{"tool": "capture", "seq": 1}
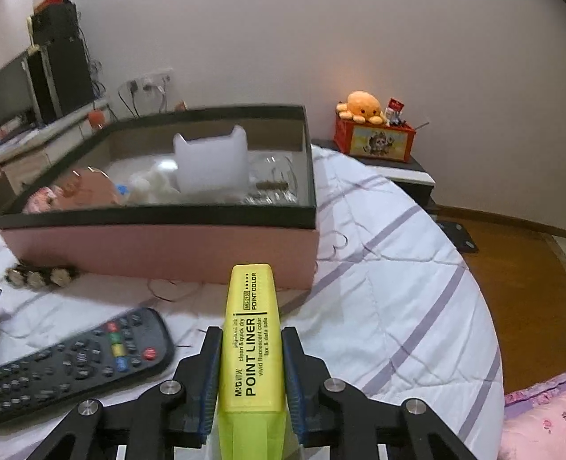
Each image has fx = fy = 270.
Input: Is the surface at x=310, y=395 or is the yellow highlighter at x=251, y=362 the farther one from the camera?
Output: In this photo, of the surface at x=310, y=395 and the yellow highlighter at x=251, y=362, the more distant one is the yellow highlighter at x=251, y=362.
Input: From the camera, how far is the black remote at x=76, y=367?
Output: The black remote at x=76, y=367 lies at roughly 10.3 cm from the camera.
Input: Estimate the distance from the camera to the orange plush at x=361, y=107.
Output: From where the picture was taken, the orange plush at x=361, y=107 is about 99.9 cm away.
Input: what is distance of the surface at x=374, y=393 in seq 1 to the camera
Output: The surface at x=374, y=393 in seq 1 lies at roughly 11.2 cm from the camera.
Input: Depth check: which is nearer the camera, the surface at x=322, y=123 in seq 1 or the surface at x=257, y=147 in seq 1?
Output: Of the surface at x=322, y=123 in seq 1 and the surface at x=257, y=147 in seq 1, the lower depth value goes to the surface at x=257, y=147 in seq 1.
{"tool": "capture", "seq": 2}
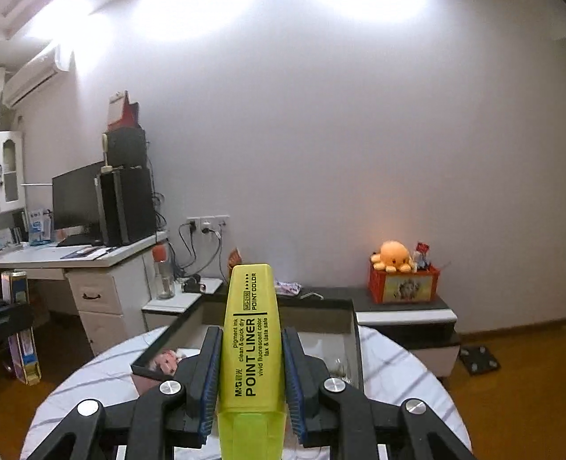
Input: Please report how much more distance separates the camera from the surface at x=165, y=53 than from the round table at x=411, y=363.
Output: The difference in camera distance, the surface at x=165, y=53 minus the round table at x=411, y=363, is 93.1 cm.
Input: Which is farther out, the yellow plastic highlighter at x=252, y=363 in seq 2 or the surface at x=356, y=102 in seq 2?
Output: Depth comparison of the yellow plastic highlighter at x=252, y=363 in seq 2 and the surface at x=356, y=102 in seq 2: the farther is the surface at x=356, y=102 in seq 2.
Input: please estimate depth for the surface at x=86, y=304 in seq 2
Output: The estimated depth of the surface at x=86, y=304 in seq 2 from the camera is 98.6 cm.
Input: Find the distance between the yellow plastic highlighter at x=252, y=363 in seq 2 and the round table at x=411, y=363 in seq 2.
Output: The estimated distance from the round table at x=411, y=363 in seq 2 to the yellow plastic highlighter at x=252, y=363 in seq 2 is 35.6 cm.
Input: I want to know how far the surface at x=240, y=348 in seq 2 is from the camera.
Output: The z-distance from the camera to the surface at x=240, y=348 in seq 2 is 9.8 cm.
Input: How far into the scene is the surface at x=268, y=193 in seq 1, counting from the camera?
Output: The distance from the camera to the surface at x=268, y=193 in seq 1 is 20.3 cm.
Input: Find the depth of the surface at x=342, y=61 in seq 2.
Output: From the lens, the surface at x=342, y=61 in seq 2 is about 122.2 cm away.
